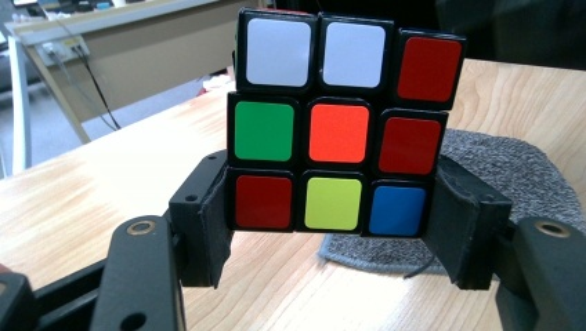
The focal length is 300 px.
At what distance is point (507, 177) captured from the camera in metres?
0.186

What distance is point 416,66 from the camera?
78mm

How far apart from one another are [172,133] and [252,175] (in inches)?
13.65

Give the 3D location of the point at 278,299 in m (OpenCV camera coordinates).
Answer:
(-0.009, 0.083, 0.185)

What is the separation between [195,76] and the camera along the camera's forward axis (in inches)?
64.27

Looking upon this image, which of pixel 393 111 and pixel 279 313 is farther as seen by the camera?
pixel 279 313

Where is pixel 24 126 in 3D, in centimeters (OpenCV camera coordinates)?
(-116.8, -17.2, 129.4)

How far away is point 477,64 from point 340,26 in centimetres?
46.7

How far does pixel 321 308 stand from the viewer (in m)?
0.177

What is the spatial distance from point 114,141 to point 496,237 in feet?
1.444

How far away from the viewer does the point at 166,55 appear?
1482mm

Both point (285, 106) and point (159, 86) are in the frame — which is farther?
point (159, 86)

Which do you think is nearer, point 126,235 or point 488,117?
point 126,235

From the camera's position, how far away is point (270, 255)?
21.3 centimetres

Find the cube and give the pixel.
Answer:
(344,124)

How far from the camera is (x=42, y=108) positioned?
2192 millimetres

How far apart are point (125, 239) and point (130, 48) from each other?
5.124 ft

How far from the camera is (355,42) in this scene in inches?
3.00
